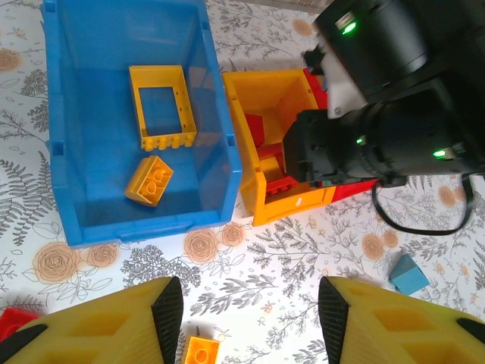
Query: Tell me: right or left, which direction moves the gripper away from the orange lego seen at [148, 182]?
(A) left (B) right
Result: (B) right
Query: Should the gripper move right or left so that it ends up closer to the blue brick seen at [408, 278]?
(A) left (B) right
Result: (B) right
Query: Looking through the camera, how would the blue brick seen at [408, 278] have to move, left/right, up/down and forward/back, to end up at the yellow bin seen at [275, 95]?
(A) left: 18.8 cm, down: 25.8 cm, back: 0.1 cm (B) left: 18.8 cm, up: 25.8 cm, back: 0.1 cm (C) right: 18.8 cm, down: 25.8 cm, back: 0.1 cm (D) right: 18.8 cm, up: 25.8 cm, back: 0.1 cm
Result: (B) left: 18.8 cm, up: 25.8 cm, back: 0.1 cm
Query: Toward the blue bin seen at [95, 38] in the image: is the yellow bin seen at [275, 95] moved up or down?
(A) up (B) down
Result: (A) up
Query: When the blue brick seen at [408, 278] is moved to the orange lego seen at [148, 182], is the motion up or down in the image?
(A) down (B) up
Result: (B) up
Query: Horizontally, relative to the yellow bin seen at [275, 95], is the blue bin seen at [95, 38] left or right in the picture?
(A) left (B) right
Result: (A) left
